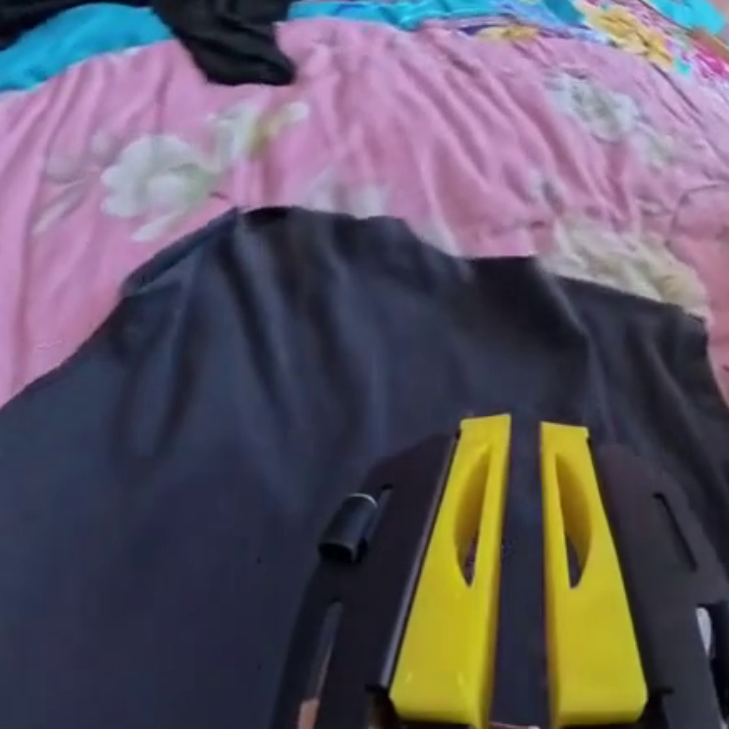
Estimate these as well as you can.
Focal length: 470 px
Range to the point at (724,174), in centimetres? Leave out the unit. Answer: 41.1
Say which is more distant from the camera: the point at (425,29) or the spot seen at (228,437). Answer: point at (425,29)
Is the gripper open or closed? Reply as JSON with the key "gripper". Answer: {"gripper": "open"}
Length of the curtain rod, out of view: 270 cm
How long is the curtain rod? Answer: The curtain rod is 270 cm long.
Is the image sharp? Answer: No, the image is somewhat soft and blurry, especially in the fabric.
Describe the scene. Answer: A gripper with yellow fingers is held over a dark piece of fabric spread on pink floral bedding. Another black cloth and some bright blue and multicolored fabric lie at the far edge.
